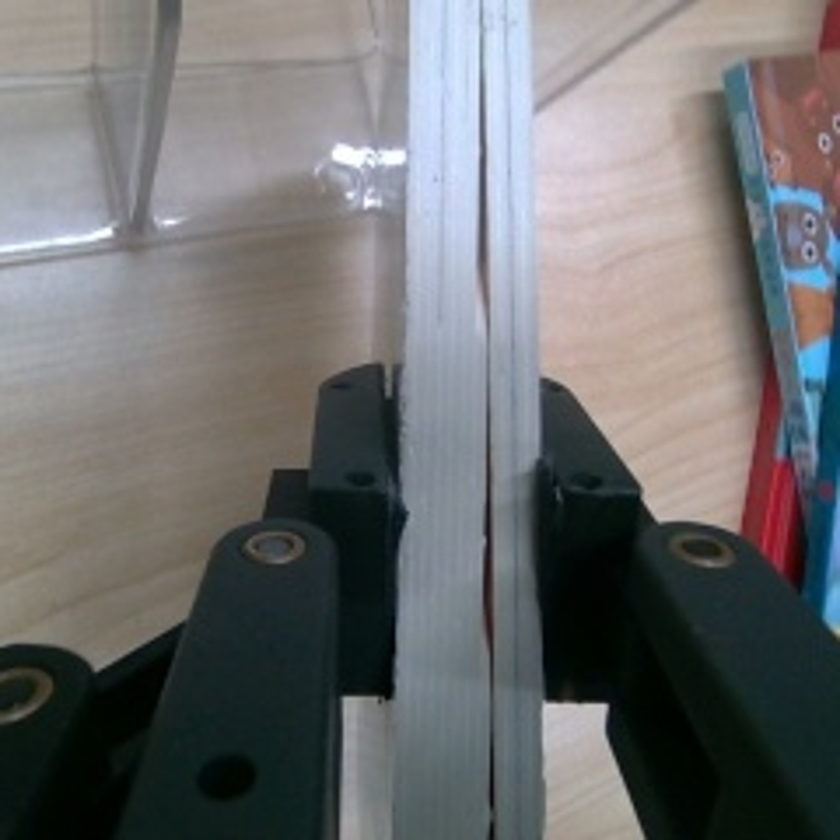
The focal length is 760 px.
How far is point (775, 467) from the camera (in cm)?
26.4
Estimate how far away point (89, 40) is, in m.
0.20
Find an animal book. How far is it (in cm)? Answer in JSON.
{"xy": [792, 92], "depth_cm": 25.4}
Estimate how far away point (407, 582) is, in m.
0.08
